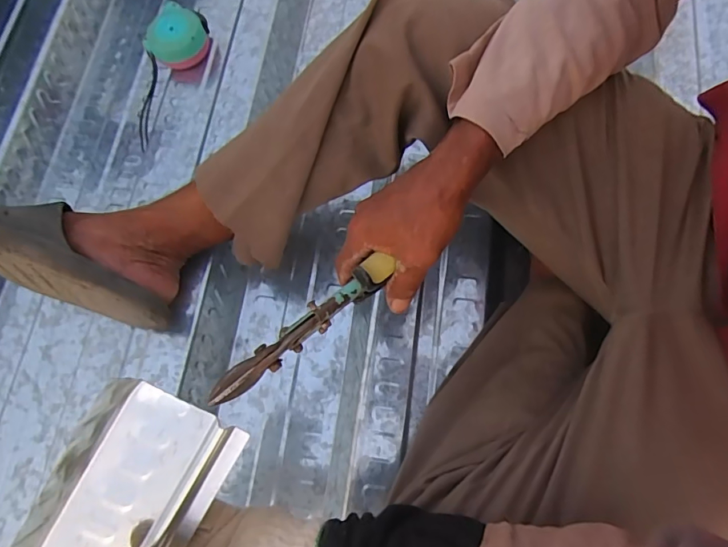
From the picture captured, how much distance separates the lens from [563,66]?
32.1 cm

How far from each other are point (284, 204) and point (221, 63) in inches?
11.97

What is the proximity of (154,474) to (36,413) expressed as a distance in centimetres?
30.8

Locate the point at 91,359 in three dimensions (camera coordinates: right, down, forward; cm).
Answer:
(-30.5, 9.7, 49.6)

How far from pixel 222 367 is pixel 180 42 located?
41.3 cm

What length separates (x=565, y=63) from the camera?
321mm

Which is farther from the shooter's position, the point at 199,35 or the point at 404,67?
the point at 199,35

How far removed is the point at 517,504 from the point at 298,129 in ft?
1.192

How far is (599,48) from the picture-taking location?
324 millimetres

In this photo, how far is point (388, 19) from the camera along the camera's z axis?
370mm

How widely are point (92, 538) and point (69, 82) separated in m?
0.607

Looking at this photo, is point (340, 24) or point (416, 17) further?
point (340, 24)

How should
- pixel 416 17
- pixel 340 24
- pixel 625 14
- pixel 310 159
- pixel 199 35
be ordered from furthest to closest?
pixel 340 24 → pixel 199 35 → pixel 310 159 → pixel 416 17 → pixel 625 14

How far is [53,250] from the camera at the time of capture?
430 millimetres

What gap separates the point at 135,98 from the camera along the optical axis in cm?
65.5

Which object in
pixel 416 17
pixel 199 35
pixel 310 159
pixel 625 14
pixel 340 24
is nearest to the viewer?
pixel 625 14

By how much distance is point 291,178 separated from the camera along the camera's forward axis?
431mm

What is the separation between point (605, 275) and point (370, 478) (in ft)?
0.982

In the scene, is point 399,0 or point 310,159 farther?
point 310,159

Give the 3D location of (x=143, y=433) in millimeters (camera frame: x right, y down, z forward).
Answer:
(-162, 117, 323)

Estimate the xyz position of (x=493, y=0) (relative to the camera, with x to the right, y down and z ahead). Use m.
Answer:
(0.107, -0.223, 0.371)

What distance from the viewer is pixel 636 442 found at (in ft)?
1.094

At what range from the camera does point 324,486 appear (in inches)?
19.44
